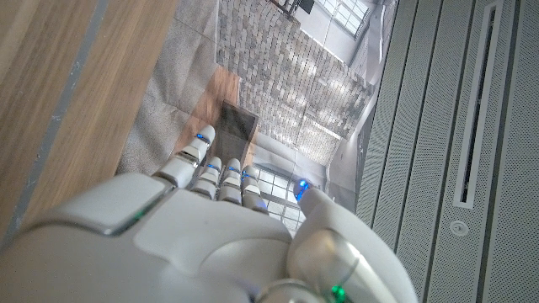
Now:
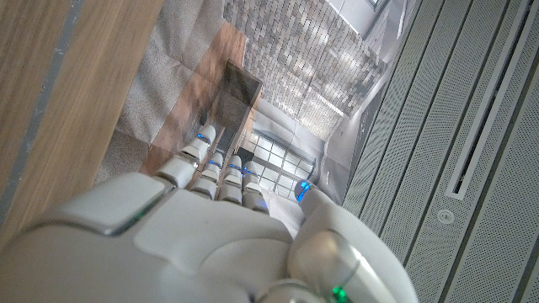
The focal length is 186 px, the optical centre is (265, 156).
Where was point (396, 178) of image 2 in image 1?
[400, 193]
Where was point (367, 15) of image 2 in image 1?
[349, 45]
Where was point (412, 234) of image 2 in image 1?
[428, 250]
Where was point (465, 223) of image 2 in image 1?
[481, 233]
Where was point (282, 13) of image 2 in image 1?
[271, 52]
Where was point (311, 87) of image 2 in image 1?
[305, 115]
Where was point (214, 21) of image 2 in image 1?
[208, 67]
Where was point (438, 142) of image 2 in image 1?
[435, 152]
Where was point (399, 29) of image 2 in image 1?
[380, 53]
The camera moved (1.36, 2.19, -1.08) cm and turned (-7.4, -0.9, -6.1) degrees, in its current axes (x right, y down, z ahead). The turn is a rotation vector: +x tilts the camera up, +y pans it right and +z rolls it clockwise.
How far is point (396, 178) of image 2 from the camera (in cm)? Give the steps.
Match in image 1: (400, 193)
Lens distortion: small
With the camera's turn undone = (400, 193) rotated by (7.4, 0.9, 6.1) degrees = (398, 183)
Parallax in y = 183 − 178 = 5 px, too small to triangulate
Depth ≈ 131.9 cm
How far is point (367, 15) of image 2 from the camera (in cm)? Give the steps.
Match in image 1: (349, 45)
Lens distortion: small, but non-square pixels can throw off triangulation
Depth ≈ 73.9 cm
